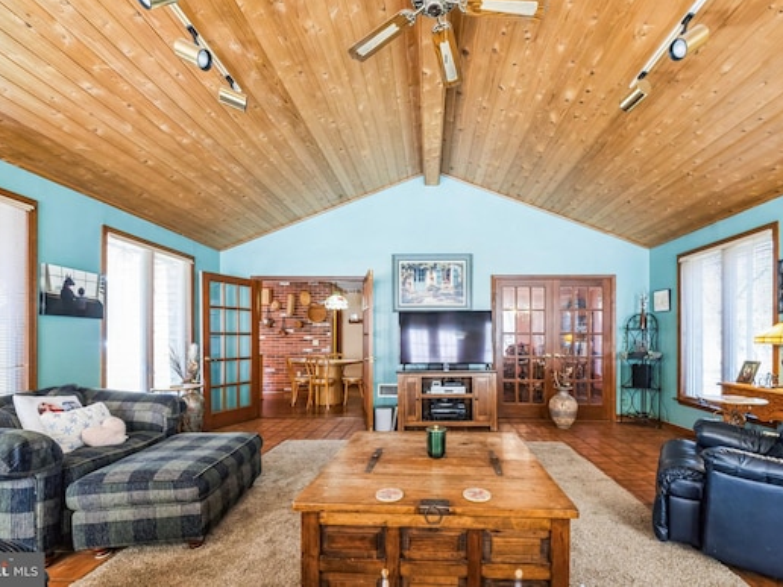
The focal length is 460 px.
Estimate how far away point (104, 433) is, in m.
2.914
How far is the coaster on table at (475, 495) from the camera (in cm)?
198.8
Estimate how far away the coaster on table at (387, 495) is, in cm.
196.4
